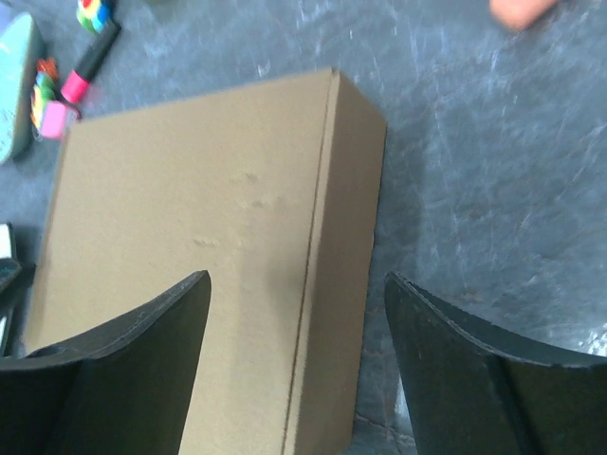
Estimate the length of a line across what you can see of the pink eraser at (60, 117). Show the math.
Physical size ~ 4.0 cm
Opposite edges: (55, 138), (64, 104)
Apparent size = sqrt((64 - 55)**2 + (138 - 104)**2) = 35 px
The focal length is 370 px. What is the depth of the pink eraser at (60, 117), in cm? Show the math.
Depth = focal length * physical size / apparent size = 370 * 4.0 / 35 = 42.3 cm
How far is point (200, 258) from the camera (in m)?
0.195
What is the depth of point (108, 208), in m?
0.251
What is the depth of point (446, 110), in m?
0.199
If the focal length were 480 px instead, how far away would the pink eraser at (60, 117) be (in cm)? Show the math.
Depth = focal length * physical size / apparent size = 480 * 4.0 / 35 = 54.9 cm
